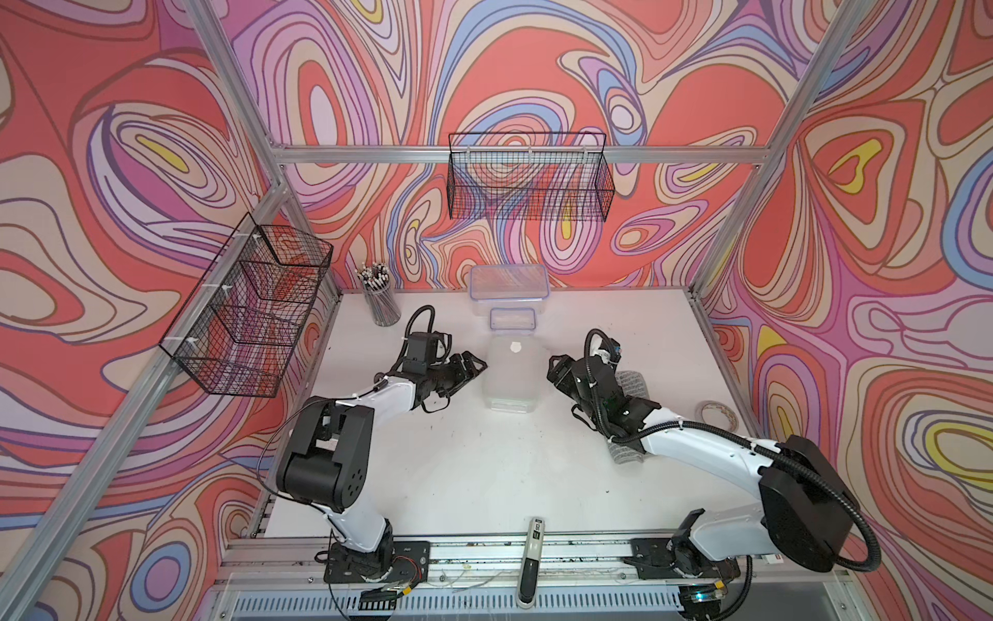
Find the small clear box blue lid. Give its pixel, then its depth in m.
(498, 318), 1.136 m
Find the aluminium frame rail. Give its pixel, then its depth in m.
(447, 154), 0.878 m
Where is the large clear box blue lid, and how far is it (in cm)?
(491, 286), 126.2 cm
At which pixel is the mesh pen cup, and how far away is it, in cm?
(385, 310), 109.2 cm
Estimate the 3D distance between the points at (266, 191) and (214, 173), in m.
0.165
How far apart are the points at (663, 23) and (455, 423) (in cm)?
95.8
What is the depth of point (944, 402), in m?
0.560
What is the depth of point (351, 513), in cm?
54.0
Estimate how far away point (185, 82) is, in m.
0.687
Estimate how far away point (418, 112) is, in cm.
86.5
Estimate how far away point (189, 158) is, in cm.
68.8
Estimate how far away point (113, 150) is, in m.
0.551
